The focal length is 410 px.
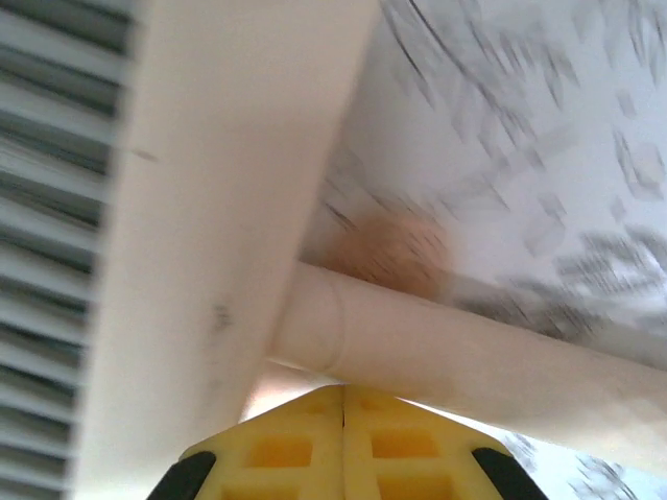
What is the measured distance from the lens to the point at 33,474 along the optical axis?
4.25 inches

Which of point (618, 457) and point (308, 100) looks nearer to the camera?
point (308, 100)

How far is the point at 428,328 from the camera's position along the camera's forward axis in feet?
0.269

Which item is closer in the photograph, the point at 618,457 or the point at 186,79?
the point at 186,79

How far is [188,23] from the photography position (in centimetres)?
6.1

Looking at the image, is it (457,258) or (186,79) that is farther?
(457,258)

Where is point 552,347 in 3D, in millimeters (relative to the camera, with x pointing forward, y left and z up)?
(86, -47, -21)

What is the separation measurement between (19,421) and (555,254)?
0.136 metres

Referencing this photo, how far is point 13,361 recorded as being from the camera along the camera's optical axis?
97 millimetres

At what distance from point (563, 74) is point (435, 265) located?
0.044m

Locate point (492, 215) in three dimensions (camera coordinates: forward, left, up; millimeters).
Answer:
(85, -33, 7)

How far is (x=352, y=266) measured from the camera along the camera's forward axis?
89mm

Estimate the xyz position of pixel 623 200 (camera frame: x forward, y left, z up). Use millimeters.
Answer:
(84, -61, 10)

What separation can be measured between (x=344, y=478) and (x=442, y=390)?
3.0cm

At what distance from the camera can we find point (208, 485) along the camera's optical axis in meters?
0.060

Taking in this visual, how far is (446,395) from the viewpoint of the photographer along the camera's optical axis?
0.275ft

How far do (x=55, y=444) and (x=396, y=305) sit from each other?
9.6 cm

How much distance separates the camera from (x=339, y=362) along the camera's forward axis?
8.0cm

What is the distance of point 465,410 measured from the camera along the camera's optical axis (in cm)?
8.6

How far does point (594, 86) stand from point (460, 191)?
0.031 metres

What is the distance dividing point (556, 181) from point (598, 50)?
0.081 ft
